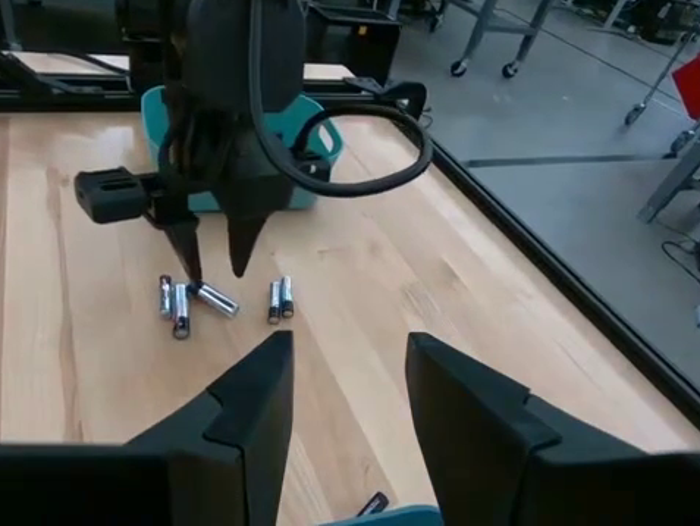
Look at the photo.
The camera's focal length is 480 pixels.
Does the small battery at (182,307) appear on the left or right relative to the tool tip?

left

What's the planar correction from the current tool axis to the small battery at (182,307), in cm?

11.6 centimeters left and 11.5 centimeters down

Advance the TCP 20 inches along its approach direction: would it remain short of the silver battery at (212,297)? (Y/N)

N

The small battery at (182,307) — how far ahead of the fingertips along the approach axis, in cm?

approx. 25.9 centimeters

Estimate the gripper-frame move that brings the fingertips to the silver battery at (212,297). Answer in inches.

3.7 inches left, 4.5 inches down and 10.9 inches forward

